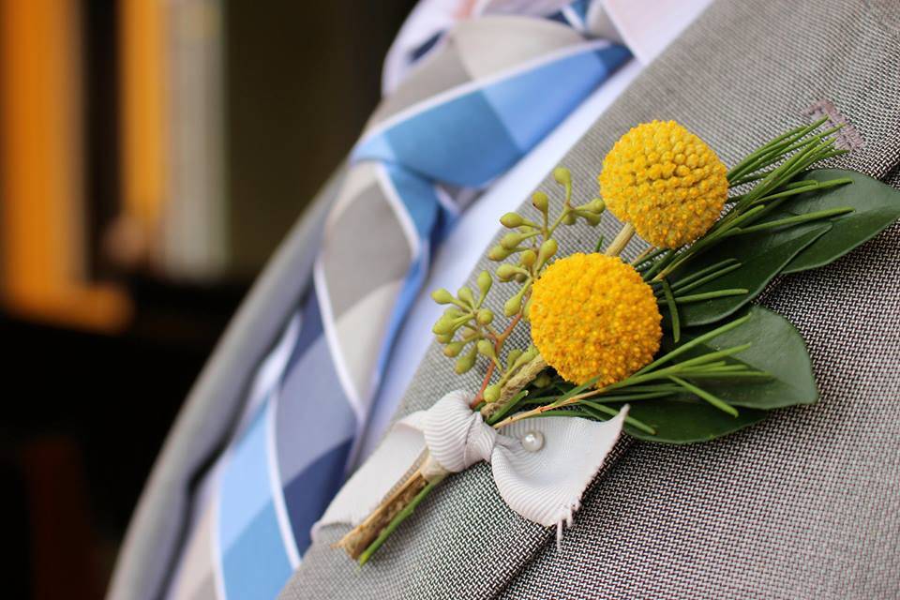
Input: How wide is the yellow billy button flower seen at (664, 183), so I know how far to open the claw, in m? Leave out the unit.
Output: 0.026
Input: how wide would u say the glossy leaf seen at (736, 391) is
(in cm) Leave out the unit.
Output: 2.3
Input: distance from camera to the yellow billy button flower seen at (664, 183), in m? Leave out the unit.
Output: 0.273
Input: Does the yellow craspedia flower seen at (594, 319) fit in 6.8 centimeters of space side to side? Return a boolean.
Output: true
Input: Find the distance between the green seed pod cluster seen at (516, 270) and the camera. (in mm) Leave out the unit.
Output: 291
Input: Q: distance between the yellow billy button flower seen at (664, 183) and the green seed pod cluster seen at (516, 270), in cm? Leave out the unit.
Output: 3.9
